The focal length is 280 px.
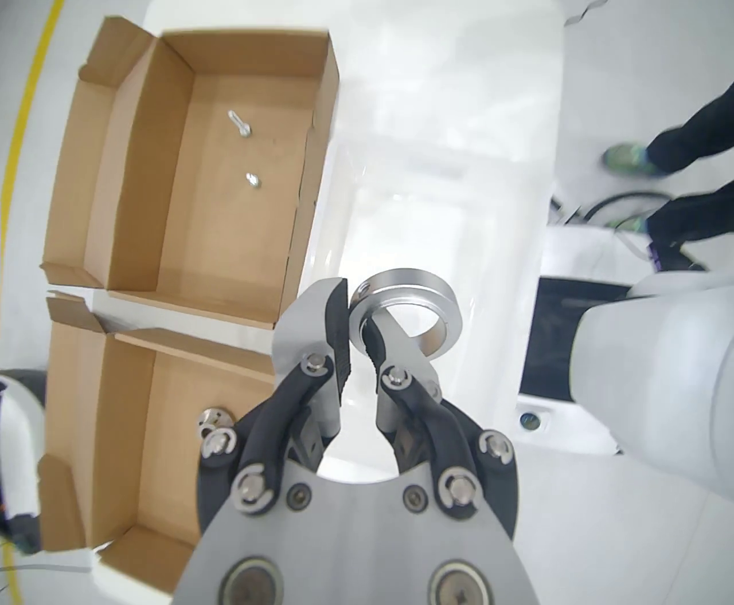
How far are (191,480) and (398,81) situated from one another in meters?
0.60

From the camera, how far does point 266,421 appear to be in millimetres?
73

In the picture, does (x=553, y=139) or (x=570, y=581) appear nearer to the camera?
(x=553, y=139)

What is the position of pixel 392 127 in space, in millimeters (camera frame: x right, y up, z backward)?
(43, 224, -337)

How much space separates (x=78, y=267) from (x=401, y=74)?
569mm

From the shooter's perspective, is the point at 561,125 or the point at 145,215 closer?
the point at 145,215

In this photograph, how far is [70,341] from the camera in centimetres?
43.4

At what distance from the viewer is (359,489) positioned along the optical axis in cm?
6.1

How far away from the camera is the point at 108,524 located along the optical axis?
0.34m

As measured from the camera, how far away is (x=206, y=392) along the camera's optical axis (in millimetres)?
362

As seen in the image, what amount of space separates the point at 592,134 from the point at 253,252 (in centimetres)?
136.8

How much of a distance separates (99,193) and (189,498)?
481 millimetres

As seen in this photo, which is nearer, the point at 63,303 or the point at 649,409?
the point at 649,409

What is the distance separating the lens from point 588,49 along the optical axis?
1.00 metres

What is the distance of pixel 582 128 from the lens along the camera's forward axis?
99.7 cm

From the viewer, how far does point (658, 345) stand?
0.25 meters

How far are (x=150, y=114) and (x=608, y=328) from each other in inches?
24.26

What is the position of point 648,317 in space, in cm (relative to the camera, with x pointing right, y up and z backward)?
(30.7, -1.1, -26.9)

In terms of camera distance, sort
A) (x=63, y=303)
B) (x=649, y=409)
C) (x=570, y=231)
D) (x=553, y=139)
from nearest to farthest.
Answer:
1. (x=649, y=409)
2. (x=553, y=139)
3. (x=63, y=303)
4. (x=570, y=231)

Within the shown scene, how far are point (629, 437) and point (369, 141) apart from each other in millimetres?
449

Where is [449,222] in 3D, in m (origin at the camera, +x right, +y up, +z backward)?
(0.112, 0.102, -0.330)

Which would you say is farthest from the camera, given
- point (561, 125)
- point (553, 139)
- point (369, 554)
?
point (561, 125)

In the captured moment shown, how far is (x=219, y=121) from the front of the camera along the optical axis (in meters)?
0.35
